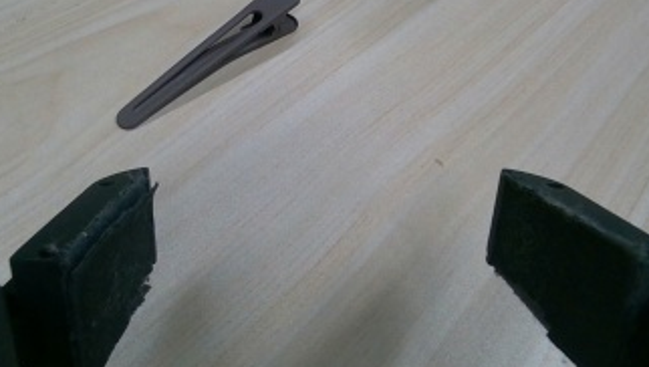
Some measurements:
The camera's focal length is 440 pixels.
As seen in the photo, which lies farther from the camera: pixel (95, 3) or pixel (283, 166)?
[A] pixel (283, 166)
[B] pixel (95, 3)
Answer: [B]
Compute the norm of the vector from pixel (583, 67) to the clip @ (212, 53).
[A] 14.5 cm
[B] 7.8 cm
[C] 27.0 cm
Answer: [A]
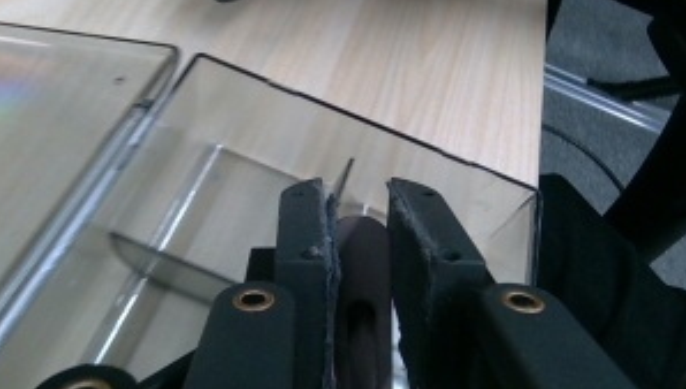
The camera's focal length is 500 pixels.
As seen in the photo, which lies farther from the camera: the box wall @ (470, 176) or pixel (643, 88)?
[A] the box wall @ (470, 176)
[B] pixel (643, 88)
Answer: [B]
Compute the norm of the vector from the box wall @ (470, 176) to the thin dark rod @ (362, 304).
[A] 9.4 cm
[B] 4.8 cm
[C] 13.2 cm
[D] 6.7 cm
Answer: [A]
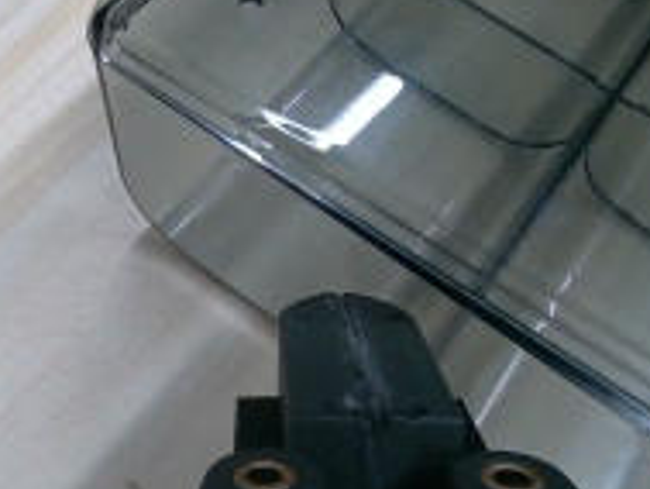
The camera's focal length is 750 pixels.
As seen in the photo, which lies farther from the camera: pixel (266, 346) or pixel (445, 70)?
[A] pixel (266, 346)
[B] pixel (445, 70)
Answer: [B]
Compute the norm of the vector from pixel (163, 284) to pixel (445, 70).
[A] 2.7 cm
[B] 12.9 cm
[C] 4.6 cm
[D] 7.7 cm
Answer: [D]
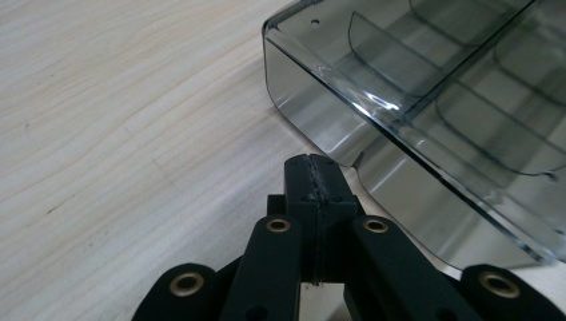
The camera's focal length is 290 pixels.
As seen in the photo, which lies farther from the camera: the box wall @ (374, 143) or pixel (343, 229)?
[A] the box wall @ (374, 143)
[B] pixel (343, 229)
Answer: [A]
Compute the norm of the vector from pixel (82, 265) to the box wall @ (374, 143).
[A] 14.3 cm
[B] 31.1 cm
Answer: [A]
